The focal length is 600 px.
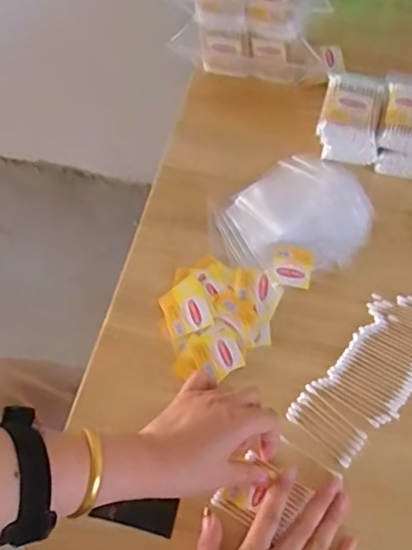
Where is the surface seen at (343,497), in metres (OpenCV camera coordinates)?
(0.118, 0.190, 0.489)

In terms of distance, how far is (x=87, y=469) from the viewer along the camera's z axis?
0.40 metres

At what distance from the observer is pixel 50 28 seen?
1681 millimetres

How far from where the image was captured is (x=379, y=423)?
525mm

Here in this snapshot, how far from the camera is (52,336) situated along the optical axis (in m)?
1.17

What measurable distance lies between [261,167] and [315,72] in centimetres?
13.2

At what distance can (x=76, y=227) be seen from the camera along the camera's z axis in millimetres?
1269

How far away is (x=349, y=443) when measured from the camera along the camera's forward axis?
0.52 metres

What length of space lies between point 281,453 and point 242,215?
256 mm

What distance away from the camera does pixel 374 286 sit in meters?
0.59

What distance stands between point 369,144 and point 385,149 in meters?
0.02

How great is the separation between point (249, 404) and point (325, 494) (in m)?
0.10

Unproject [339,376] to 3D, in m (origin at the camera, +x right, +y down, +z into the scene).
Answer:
(0.126, 0.096, 0.550)

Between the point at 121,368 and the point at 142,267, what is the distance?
0.12m

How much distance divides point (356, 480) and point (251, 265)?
238 millimetres

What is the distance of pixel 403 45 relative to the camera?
780 millimetres

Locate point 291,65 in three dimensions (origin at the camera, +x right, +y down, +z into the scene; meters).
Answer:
(0.097, -0.233, 0.708)

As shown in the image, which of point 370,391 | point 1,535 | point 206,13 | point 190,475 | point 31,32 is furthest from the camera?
point 31,32

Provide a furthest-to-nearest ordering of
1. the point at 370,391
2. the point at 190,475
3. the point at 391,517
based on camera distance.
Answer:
the point at 370,391 > the point at 391,517 > the point at 190,475

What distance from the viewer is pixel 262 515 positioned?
0.48m

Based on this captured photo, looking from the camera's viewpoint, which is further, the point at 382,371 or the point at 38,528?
the point at 382,371

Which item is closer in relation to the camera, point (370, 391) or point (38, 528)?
point (38, 528)

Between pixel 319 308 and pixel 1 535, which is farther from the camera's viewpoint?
pixel 319 308
